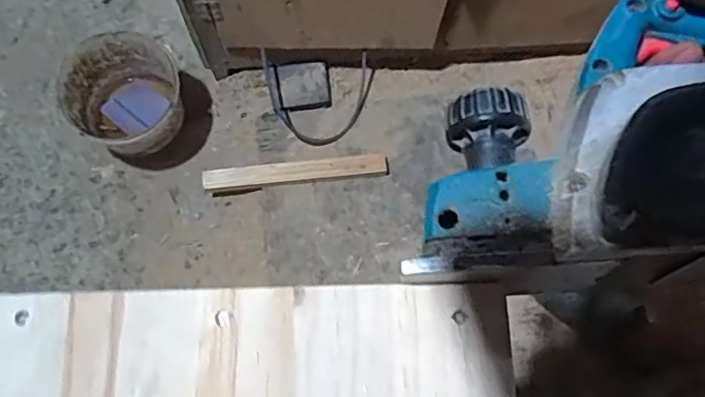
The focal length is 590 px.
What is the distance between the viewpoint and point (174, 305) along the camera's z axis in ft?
0.872

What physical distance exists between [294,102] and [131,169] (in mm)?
348

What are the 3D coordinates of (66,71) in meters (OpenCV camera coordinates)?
(-0.509, -0.226, 1.049)

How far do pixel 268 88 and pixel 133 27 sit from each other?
0.344 meters

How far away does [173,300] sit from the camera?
0.876 ft

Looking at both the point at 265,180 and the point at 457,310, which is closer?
the point at 457,310

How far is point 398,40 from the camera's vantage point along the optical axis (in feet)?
3.538

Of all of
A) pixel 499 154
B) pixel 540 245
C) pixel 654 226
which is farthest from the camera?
pixel 499 154

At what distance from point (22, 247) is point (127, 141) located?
0.314 metres

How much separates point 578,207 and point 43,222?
3.680ft

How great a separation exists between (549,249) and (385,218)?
0.887 metres

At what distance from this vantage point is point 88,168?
1169mm

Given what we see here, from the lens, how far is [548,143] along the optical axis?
3.720ft

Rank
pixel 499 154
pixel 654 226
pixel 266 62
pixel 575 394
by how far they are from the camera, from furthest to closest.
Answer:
1. pixel 266 62
2. pixel 575 394
3. pixel 499 154
4. pixel 654 226

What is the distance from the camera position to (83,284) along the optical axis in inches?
43.47

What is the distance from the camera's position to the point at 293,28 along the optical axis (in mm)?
1025

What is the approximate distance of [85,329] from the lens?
260 millimetres

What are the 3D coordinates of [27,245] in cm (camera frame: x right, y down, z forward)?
(-61.3, 8.9, 111.0)

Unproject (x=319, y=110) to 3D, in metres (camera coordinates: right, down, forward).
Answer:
(-0.065, -0.176, 1.175)

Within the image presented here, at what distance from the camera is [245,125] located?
120.8 cm

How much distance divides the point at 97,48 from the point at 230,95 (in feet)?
0.855

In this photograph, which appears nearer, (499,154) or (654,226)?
(654,226)

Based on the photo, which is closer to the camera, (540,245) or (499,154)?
(540,245)
